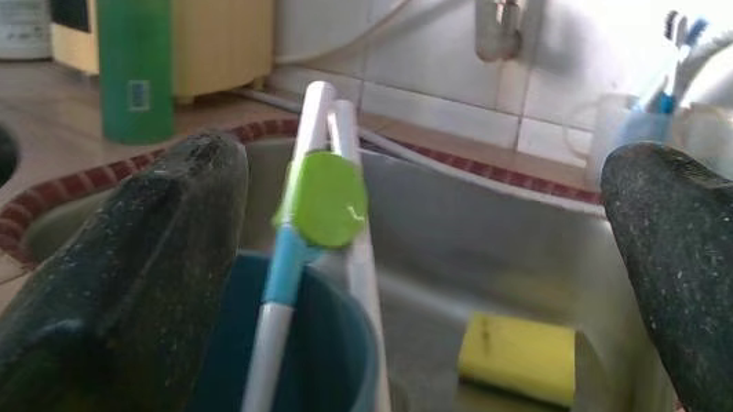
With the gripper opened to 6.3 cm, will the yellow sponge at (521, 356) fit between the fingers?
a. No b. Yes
a
